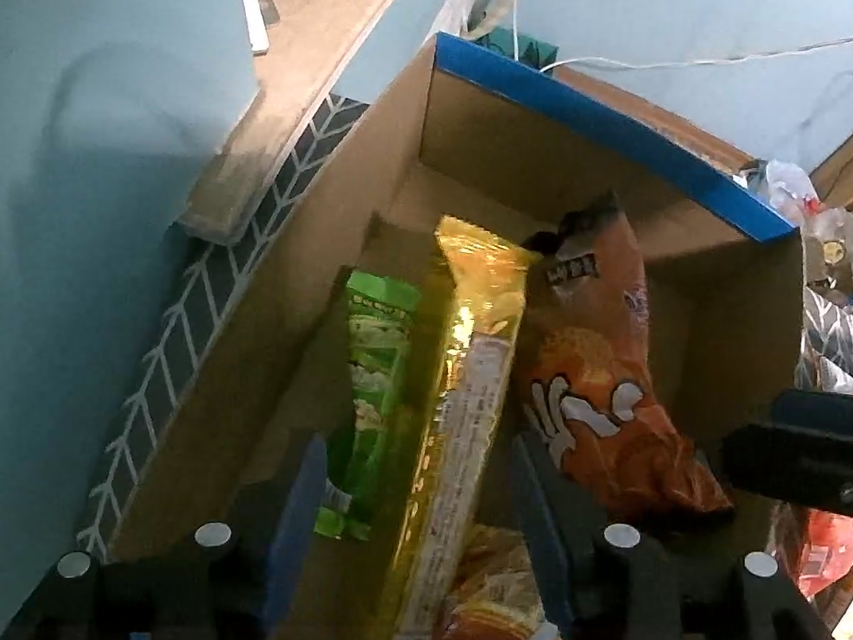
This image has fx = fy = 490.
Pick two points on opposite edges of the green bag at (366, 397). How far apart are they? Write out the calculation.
True size ≈ 12.9 cm
Edge pixels: (346, 539), (384, 276)
Apparent size = √((384 − 346)² + (539 − 276)²) = 266 px
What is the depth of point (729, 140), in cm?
119.2
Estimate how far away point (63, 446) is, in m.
0.199
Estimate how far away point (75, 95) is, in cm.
13.8
